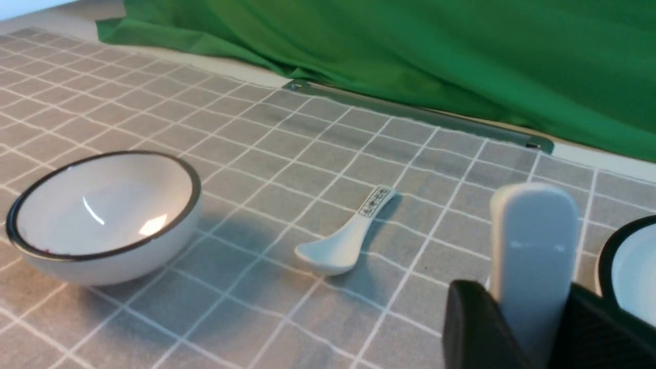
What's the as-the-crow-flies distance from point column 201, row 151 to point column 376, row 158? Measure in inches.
Approximately 6.4 inches
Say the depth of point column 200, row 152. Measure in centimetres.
Approximately 43.2 centimetres
